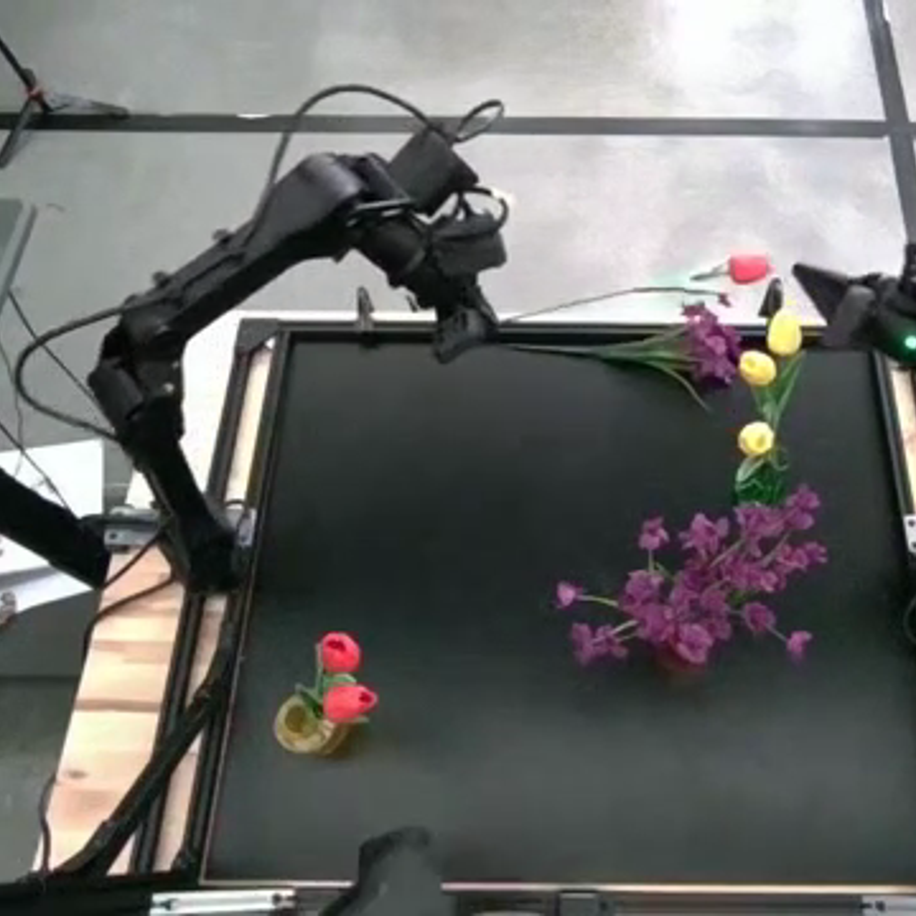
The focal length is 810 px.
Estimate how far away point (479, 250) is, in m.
0.781
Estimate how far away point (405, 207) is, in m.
0.712
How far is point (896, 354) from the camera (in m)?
0.733
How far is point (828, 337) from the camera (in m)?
0.696
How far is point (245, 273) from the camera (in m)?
0.672
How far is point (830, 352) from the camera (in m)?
0.701
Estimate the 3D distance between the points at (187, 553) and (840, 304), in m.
0.725
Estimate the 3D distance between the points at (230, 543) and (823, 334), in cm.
68.8
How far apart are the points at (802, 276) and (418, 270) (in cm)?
37.1
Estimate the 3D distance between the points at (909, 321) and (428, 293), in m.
0.452
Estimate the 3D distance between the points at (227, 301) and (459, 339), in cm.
20.8
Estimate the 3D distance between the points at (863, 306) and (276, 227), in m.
0.496
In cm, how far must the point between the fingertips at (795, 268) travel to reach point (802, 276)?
1.5
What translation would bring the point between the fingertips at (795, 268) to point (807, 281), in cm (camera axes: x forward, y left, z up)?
-1.4, -0.8, -1.6
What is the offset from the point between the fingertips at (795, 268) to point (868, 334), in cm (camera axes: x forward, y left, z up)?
-5.1, -5.3, -7.2
